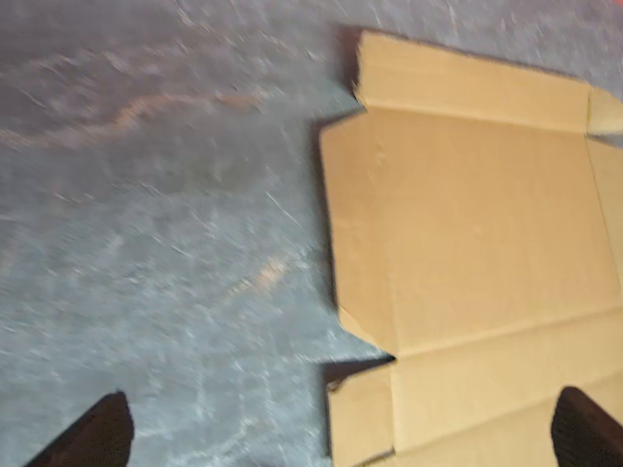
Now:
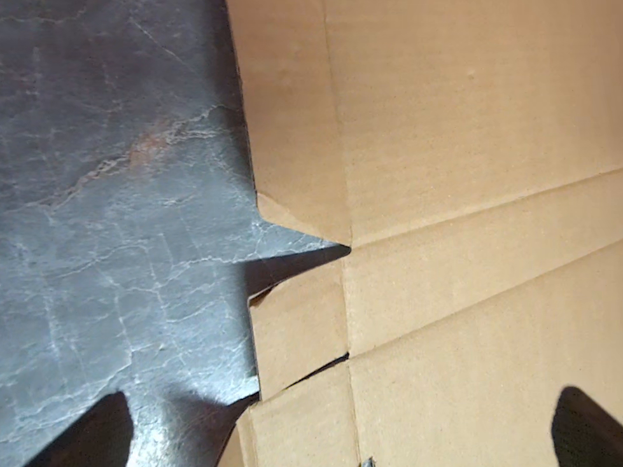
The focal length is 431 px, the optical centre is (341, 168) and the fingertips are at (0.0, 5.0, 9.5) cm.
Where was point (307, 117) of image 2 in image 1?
[368, 257]
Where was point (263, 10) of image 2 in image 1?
[344, 187]
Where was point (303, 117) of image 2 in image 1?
[366, 257]
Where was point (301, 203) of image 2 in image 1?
[364, 317]
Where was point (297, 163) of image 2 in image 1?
[362, 288]
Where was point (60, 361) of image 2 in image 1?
[201, 424]
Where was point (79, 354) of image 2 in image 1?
[213, 420]
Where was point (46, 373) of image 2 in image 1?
[192, 432]
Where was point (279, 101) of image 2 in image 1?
[352, 246]
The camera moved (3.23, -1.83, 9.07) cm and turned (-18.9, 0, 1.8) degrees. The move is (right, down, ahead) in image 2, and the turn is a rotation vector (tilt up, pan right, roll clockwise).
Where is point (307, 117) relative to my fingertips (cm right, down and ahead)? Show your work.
Same point in image 1: (368, 257)
Lens distortion: small
With the camera's turn undone = (368, 257) rotated by (18.9, 0, -1.8) degrees = (368, 112)
Shift in x = 368 - 307 = 61 px
Pixels from centre = 368 - 341 = 27 px
Depth = (focal length · move right - pixels from centre · move ahead) / shift = (431 · 3.23 - 27 · 9.07) / 61 = (1392.13 - 244.89) / 61 = 1147.24 / 61 = 18.8 cm
Right of the camera = (x - centre x) · depth / focal length = (307 - 341) · 18.8 / 431 = -1.5 cm
Down from the camera = (y - centre y) · depth / focal length = (117 - 168) · 18.8 / 431 = -2.2 cm
Offset = (right, down, depth) - fingertips = (-1.5, -2.2, 18.8) - (0.0, 5.0, 9.5) = (-1.5, -7.2, 9.3) cm
Would the fingertips close on that exact spot? no
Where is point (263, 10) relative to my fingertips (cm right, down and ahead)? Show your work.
Same point in image 1: (344, 187)
Lens distortion: small
With the camera's turn undone = (344, 187) rotated by (18.9, 0, -1.8) degrees = (342, 41)
Shift in x = 342 - 263 = 79 px
Pixels from centre = 342 - 341 = 1 px
Depth = (focal length · move right - pixels from centre · move ahead) / shift = (431 · 3.23 - 1 · 9.07) / 79 = (1392.13 - 9.07) / 79 = 1383.06 / 79 = 17.5 cm
Right of the camera ≈ -3.2 cm
Down from the camera ≈ -6.0 cm
Offset = (right, down, depth) - fingertips = (-3.2, -6.0, 17.5) - (0.0, 5.0, 9.5) = (-3.2, -11.0, 8.0) cm
Would the fingertips close on that exact spot? no
